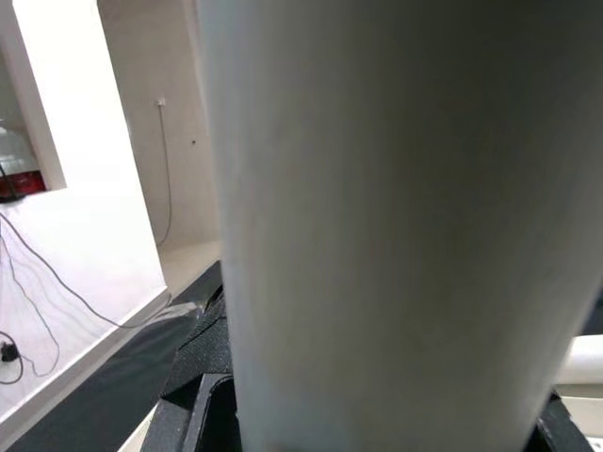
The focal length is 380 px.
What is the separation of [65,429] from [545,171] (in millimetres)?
485

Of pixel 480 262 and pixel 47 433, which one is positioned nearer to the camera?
pixel 480 262

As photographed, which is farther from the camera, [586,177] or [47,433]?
[47,433]

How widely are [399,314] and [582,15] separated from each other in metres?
0.034

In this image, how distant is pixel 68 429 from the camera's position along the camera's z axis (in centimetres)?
38.0

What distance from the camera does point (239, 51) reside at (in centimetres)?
4.0

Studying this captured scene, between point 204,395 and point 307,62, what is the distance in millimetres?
54

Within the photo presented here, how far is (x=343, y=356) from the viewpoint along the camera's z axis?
0.049m

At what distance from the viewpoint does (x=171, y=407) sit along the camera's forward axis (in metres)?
0.062

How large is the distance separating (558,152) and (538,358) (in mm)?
30

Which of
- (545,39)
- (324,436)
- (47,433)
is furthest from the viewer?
(47,433)

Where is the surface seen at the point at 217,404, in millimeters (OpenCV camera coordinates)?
(-14, 31, 63)

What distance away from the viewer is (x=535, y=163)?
38 mm

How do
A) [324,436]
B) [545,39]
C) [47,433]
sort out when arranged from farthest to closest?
[47,433], [324,436], [545,39]

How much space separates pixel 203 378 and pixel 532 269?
0.053 m

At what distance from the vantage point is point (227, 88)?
0.043 meters

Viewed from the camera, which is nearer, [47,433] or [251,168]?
[251,168]

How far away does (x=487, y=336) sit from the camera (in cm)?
4.6

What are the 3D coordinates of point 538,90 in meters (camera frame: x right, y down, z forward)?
(0.022, -0.012, 0.035)

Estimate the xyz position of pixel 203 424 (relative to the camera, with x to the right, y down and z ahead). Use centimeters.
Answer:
(-1.6, 3.3, 5.9)

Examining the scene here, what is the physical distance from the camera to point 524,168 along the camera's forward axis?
0.124 feet

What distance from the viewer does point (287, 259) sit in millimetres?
46
